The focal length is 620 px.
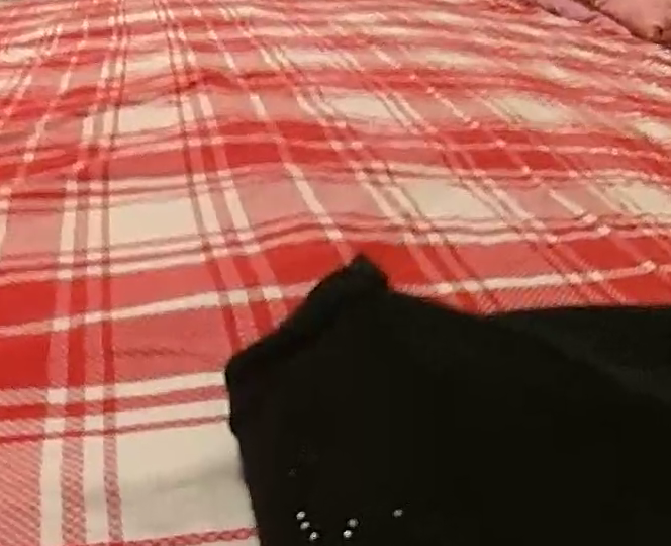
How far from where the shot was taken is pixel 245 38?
27.56 inches

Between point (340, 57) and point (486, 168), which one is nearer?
point (486, 168)

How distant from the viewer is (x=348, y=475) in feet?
0.48

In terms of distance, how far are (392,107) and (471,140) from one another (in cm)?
7.9

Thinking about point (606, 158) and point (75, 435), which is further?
point (606, 158)

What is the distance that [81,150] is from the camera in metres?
0.39

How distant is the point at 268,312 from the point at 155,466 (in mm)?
85

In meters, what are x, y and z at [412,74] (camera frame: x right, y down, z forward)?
(0.078, -0.202, 0.599)

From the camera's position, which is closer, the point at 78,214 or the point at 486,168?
the point at 78,214

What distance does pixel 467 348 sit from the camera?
0.549 ft

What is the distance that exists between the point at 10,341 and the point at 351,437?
153mm

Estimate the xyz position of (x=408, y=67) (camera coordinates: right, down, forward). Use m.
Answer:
(0.077, -0.217, 0.620)

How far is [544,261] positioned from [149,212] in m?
0.20

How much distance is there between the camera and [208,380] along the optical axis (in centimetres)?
21.3

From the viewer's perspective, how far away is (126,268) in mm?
271

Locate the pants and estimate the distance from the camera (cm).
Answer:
(567, 519), 13.9 cm

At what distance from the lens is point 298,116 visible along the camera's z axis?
451 millimetres

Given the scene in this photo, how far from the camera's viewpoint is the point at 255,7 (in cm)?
93.0

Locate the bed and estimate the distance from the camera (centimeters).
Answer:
(11, 316), 23.6 centimeters
